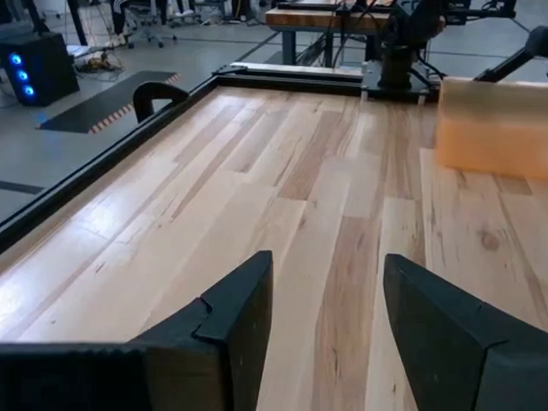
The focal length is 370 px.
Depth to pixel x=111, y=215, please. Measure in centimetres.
about 42.9 cm

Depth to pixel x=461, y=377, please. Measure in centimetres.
about 6.3 cm

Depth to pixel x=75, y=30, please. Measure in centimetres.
about 412.6 cm

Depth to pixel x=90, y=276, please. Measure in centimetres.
about 35.1 cm

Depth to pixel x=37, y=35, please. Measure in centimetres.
about 316.7 cm

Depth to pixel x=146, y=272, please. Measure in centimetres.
about 35.2 cm

